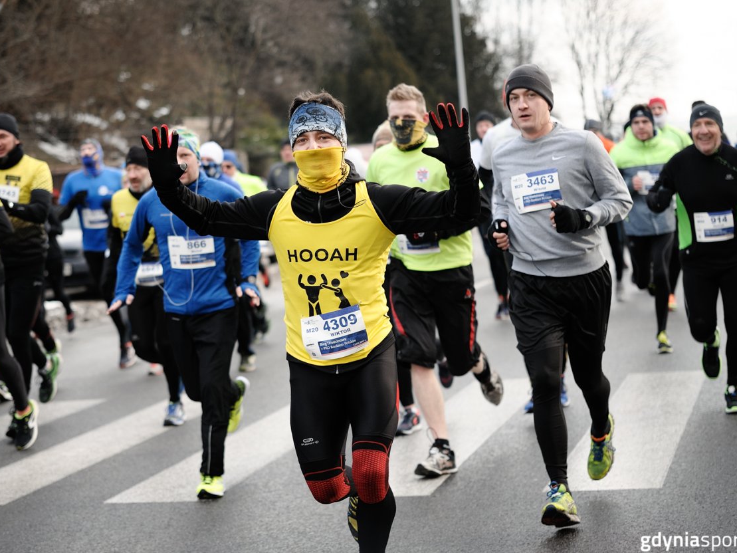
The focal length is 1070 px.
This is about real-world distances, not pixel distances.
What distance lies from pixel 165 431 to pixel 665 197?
4.11m

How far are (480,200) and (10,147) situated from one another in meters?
5.22

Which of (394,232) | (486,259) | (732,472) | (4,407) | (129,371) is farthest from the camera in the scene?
(486,259)

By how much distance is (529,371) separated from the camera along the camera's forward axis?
5596 millimetres

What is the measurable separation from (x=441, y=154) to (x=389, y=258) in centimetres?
294

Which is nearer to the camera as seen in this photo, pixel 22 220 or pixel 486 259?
pixel 22 220

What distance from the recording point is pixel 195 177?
22.1ft

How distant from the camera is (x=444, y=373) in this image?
839 centimetres

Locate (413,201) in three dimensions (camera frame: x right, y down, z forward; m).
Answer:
(0.19, -0.31, 4.50)

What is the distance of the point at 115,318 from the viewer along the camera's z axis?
1112cm

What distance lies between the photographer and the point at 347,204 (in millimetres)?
4556

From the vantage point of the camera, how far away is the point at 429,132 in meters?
9.36

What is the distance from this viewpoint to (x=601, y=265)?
563cm

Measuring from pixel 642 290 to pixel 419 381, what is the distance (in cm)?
838

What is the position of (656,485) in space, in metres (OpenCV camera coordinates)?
(1.57, 1.14, 5.93)

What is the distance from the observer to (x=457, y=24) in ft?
128

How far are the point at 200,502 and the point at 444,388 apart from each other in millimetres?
3298

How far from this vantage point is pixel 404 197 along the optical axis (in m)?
4.53

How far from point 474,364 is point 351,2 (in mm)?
50995

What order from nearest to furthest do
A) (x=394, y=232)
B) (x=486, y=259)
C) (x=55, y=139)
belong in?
(x=394, y=232) → (x=486, y=259) → (x=55, y=139)

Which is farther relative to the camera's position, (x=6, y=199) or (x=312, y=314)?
(x=6, y=199)

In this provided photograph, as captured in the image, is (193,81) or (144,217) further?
(193,81)

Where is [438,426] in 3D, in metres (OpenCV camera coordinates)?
(0.43, 0.91, 6.59)
